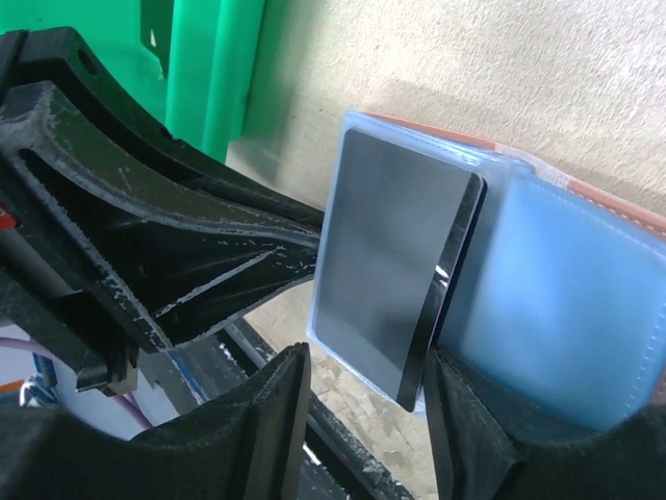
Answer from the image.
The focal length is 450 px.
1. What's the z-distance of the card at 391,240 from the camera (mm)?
It's 145 mm away.
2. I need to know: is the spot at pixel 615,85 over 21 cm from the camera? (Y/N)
N.
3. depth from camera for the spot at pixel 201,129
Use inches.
Roughly 8 in.
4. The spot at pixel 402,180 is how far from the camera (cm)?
The camera is 14 cm from the spot at pixel 402,180.
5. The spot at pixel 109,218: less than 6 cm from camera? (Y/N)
N.
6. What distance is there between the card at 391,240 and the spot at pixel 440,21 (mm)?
Roughly 75 mm in a straight line.
